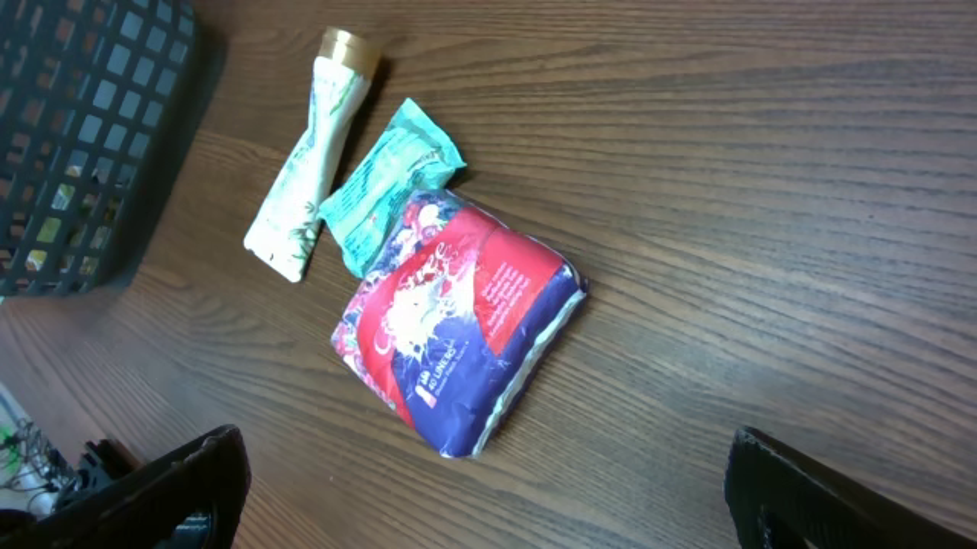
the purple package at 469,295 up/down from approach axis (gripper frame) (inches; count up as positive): -2.3
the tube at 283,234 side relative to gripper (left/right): left
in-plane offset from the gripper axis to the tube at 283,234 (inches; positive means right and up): -6.9, -3.0
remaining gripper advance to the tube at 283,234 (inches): 12.9
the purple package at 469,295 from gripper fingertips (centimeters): 19.1
